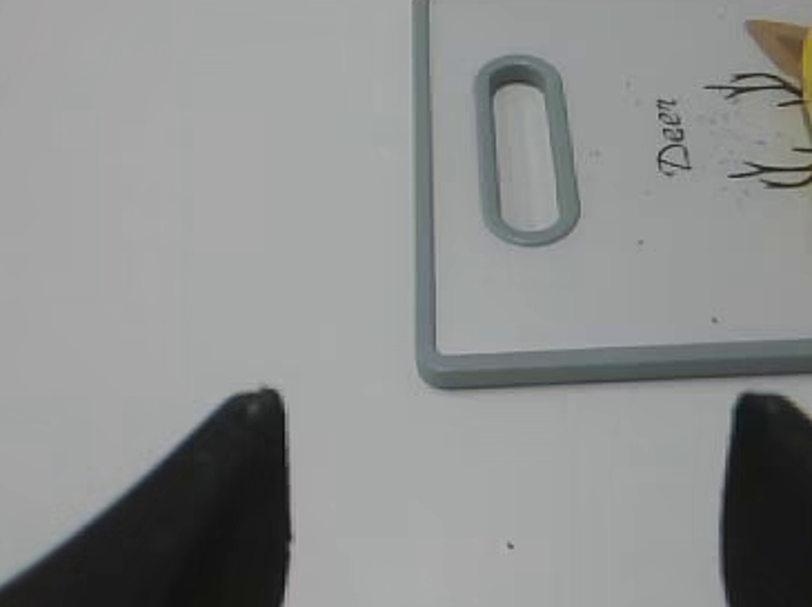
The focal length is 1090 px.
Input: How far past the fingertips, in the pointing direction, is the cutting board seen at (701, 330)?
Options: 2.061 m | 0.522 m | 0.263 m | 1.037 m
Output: 0.263 m
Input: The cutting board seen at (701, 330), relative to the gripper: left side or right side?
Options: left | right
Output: right
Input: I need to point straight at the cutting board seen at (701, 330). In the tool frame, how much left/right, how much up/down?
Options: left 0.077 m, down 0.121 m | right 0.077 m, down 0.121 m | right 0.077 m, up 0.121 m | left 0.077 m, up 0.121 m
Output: right 0.077 m, down 0.121 m
